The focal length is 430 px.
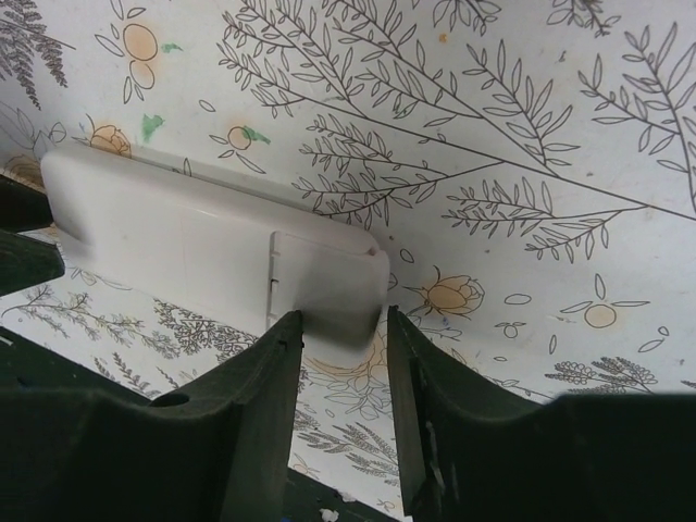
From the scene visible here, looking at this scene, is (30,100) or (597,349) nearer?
(597,349)

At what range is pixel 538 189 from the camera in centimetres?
12.2

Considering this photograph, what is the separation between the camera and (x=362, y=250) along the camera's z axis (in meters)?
0.133

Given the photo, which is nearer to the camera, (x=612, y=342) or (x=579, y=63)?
(x=579, y=63)

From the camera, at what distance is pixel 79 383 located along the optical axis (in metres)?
0.273

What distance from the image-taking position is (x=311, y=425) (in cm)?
21.4

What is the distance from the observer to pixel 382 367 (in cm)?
17.8

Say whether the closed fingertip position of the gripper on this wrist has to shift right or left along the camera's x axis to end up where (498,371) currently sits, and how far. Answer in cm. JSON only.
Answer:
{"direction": "right", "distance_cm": 5.8}

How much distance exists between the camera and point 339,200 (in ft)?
0.472

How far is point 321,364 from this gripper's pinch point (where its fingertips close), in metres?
0.047

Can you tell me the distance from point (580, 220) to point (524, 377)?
0.065 metres

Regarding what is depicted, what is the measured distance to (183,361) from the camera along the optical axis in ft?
0.722

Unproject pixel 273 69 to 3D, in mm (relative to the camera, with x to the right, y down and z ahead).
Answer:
(-23, -59, 128)

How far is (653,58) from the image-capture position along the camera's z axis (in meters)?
0.099

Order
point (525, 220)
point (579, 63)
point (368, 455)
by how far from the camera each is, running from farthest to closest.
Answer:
point (368, 455)
point (525, 220)
point (579, 63)

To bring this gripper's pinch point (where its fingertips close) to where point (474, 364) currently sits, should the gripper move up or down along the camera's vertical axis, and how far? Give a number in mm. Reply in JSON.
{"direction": "down", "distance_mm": 19}

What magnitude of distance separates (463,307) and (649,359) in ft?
0.202

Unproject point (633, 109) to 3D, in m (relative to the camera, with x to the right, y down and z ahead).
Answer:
(0.071, -0.039, 0.105)

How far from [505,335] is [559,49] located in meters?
0.091

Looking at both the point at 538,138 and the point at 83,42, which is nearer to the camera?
the point at 538,138

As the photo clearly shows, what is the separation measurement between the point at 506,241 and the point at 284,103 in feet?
0.267

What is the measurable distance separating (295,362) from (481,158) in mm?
81

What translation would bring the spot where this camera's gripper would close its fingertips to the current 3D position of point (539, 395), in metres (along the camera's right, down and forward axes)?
(0.073, 0.030, 0.011)

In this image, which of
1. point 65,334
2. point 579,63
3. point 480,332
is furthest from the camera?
point 65,334

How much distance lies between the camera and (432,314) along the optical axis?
0.512ft

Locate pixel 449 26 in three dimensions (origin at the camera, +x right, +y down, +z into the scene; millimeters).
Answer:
(26, -61, 108)

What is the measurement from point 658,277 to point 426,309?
0.071 metres
